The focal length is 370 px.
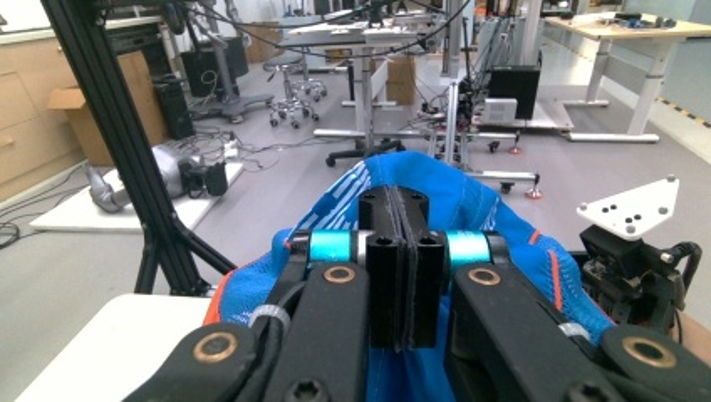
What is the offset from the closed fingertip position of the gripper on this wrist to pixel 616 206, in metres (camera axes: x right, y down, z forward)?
(0.194, -0.003, 0.168)

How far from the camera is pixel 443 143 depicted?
2254 mm

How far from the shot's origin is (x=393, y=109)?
3074mm

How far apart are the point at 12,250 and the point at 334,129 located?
1.960 meters

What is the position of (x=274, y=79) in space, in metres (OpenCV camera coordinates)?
(-0.889, -1.323, 3.958)

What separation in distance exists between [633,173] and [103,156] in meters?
3.209

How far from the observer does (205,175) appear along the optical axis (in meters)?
1.887

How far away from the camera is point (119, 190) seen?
1.913 meters

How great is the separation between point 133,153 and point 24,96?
73.46 inches

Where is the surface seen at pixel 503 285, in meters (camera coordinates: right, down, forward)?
(0.029, 0.016, 0.070)

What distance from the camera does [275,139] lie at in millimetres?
2684

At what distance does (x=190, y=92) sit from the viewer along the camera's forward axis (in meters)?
3.471

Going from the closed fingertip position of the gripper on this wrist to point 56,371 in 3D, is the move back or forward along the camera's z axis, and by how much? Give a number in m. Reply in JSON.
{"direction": "forward", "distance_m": 0.293}

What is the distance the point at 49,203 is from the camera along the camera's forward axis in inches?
81.22

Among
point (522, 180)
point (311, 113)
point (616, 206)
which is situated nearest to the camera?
point (616, 206)

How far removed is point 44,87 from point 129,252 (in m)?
1.509

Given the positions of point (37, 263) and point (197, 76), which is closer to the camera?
point (37, 263)

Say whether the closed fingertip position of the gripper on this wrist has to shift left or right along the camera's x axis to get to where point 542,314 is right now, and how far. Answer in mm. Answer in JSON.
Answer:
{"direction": "right", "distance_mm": 22}

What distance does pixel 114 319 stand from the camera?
0.475m

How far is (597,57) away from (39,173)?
3.972 m

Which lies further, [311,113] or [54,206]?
[311,113]

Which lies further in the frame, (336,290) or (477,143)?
(477,143)

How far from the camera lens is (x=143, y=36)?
3150mm

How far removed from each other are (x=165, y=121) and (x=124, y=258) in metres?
1.544

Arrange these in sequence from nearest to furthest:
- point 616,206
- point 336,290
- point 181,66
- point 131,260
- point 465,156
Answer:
point 336,290 < point 616,206 < point 131,260 < point 465,156 < point 181,66

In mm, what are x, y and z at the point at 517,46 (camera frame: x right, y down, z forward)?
(1120, -1075, 2509)

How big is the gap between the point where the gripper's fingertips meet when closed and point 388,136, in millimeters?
2394
